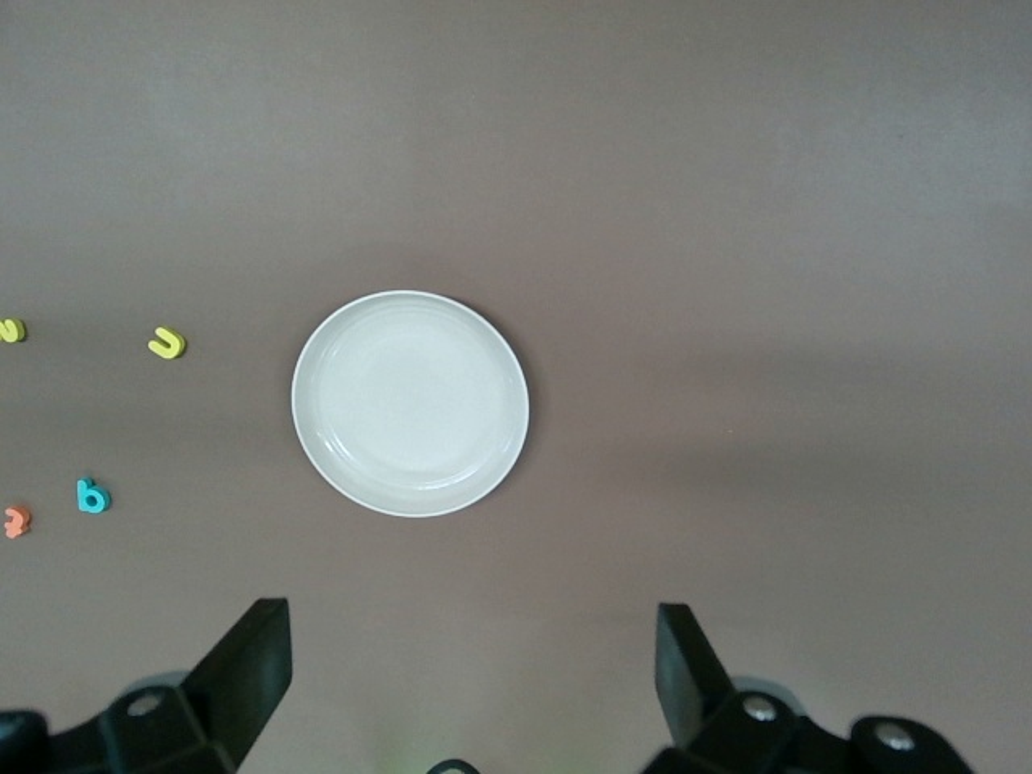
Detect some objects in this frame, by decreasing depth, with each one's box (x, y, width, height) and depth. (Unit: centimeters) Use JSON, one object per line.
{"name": "blue letter b", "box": [77, 477, 34, 37], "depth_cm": 58.1}
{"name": "white plate", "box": [292, 290, 237, 228], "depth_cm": 54.3}

